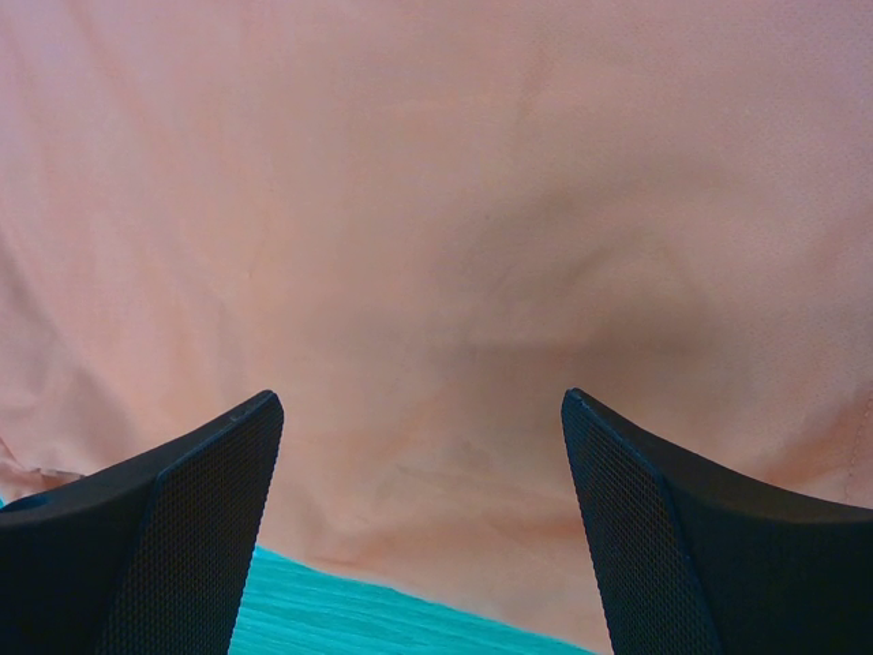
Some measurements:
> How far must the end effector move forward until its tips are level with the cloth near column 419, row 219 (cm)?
7.9
